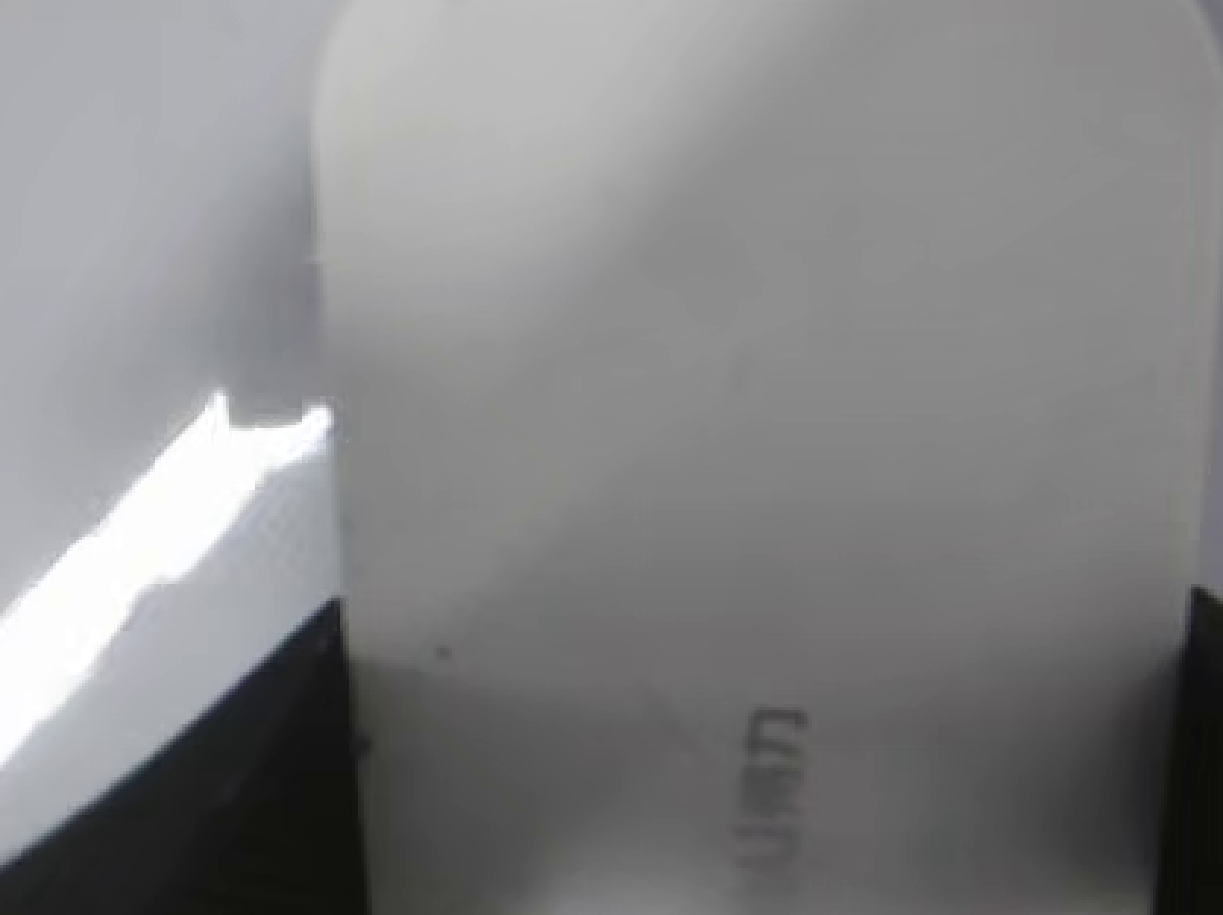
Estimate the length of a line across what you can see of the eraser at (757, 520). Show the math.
Physical span ≈ 6.2 cm
Opposite edges: (341, 520), (1198, 520)
Apparent span = 1198 - 341 = 857 px
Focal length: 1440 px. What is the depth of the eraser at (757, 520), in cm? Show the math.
Depth = focal length · physical span / apparent span = 1440 · 6.2 / 857 = 10.4 cm
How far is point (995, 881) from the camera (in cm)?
11.1
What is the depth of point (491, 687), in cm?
10.7
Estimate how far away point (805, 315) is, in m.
0.100
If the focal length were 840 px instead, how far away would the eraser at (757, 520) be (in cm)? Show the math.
Depth = focal length · physical span / apparent span = 840 · 6.2 / 857 = 6.1 cm
